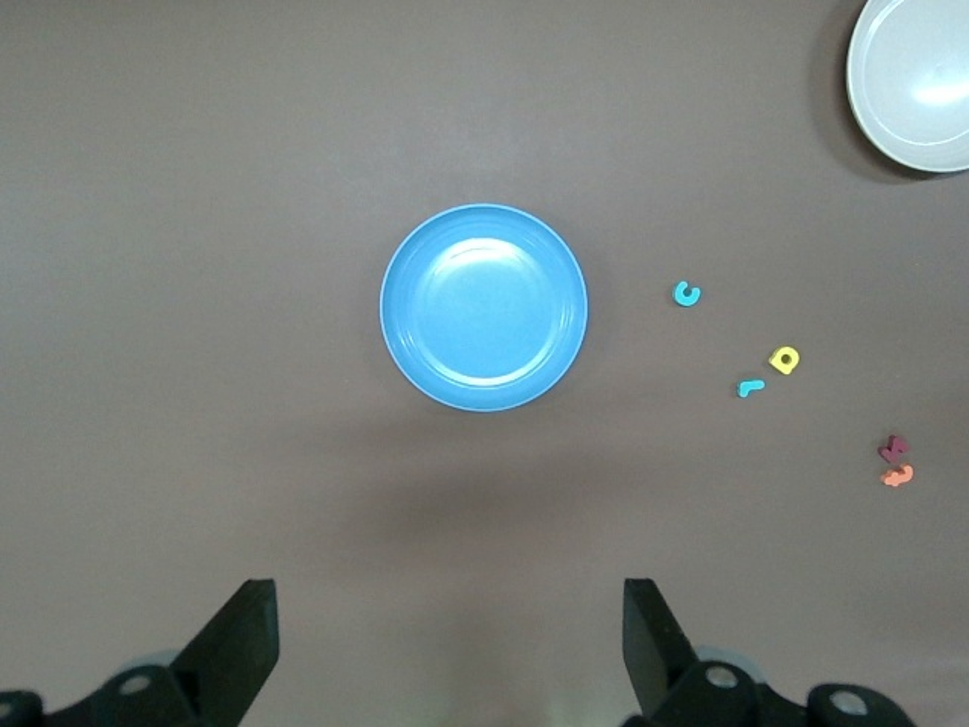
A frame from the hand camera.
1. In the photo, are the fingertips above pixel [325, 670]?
Yes.
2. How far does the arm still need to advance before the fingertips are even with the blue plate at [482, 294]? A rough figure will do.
The blue plate at [482, 294] is 0.42 metres ahead.
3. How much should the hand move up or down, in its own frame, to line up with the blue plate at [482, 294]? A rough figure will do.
It's 0.10 metres up.
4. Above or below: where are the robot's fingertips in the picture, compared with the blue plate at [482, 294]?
The robot's fingertips appear below the blue plate at [482, 294] in the picture.
